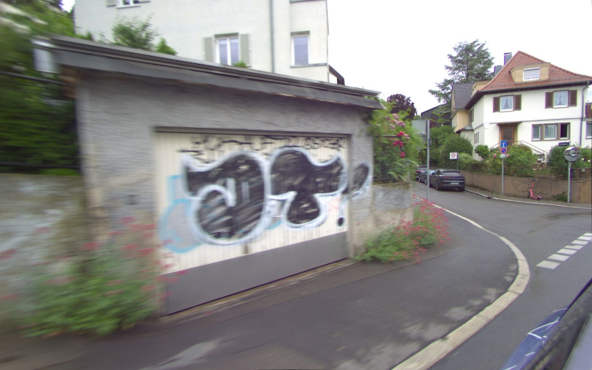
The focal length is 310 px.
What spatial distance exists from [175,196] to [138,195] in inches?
18.0

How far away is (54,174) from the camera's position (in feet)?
10.1

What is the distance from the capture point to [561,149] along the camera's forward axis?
1876cm

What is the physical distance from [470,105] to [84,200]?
42.5 metres

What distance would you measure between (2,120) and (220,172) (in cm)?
219

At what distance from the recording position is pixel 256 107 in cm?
425

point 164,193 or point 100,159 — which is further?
point 164,193

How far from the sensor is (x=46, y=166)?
315 cm

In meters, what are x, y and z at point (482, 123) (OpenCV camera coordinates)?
(19.63, -5.80, 31.57)

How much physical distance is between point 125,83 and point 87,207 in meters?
1.30

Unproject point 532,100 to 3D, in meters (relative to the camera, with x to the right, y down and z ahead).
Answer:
(22.04, -7.16, 28.04)

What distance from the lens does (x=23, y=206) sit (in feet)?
9.35

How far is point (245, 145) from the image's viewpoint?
4349mm

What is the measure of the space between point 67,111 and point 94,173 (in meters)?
0.74

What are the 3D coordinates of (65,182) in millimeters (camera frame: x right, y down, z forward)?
(-2290, 16, 3091)

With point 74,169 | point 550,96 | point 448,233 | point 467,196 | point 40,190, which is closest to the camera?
point 40,190

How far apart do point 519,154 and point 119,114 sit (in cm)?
2350

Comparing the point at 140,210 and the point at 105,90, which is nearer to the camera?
the point at 105,90

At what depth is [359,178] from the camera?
5665 mm

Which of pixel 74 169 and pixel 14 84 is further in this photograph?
pixel 14 84

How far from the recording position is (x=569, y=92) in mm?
27132

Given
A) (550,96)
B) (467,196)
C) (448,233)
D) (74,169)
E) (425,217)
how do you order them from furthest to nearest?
(550,96)
(467,196)
(448,233)
(425,217)
(74,169)

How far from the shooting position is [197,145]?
3.85m
